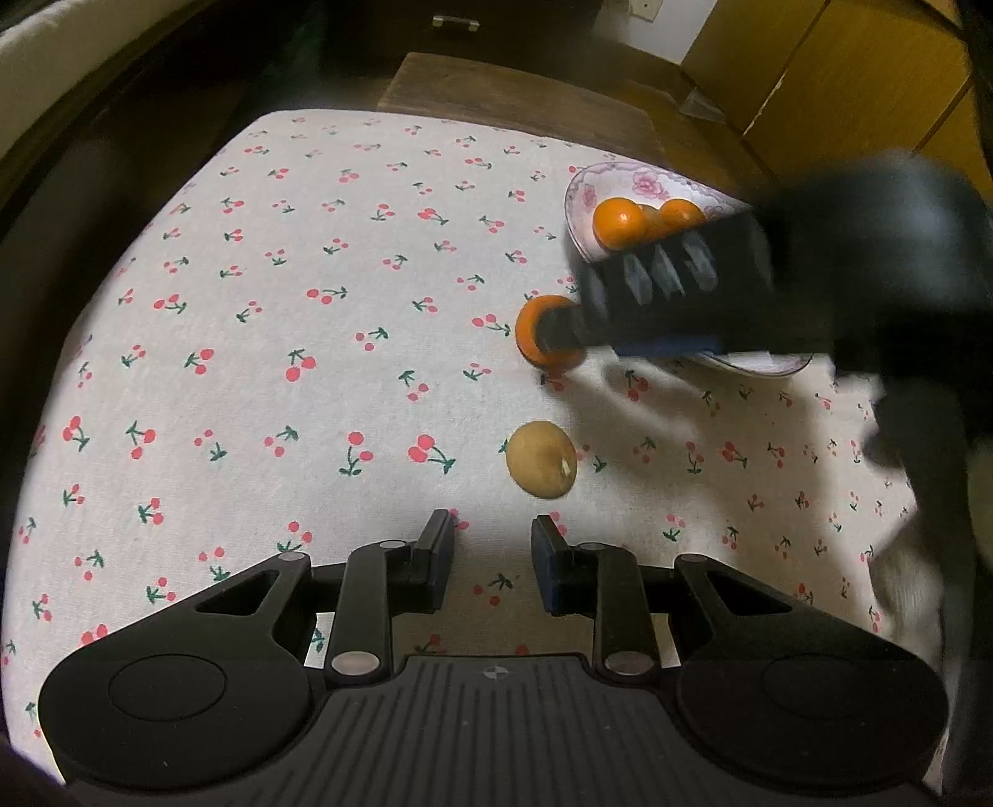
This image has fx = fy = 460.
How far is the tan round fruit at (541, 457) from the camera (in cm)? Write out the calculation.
Physical size ≈ 3.1 cm
Edges: (541, 421), (541, 497)
Apparent size = 497 - 421 = 76 px
Distance = focal length * physical size / apparent size = 460 * 3.1 / 76 = 18.8 cm
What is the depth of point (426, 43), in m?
0.709
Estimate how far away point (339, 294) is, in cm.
21.0
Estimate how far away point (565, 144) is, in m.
0.329
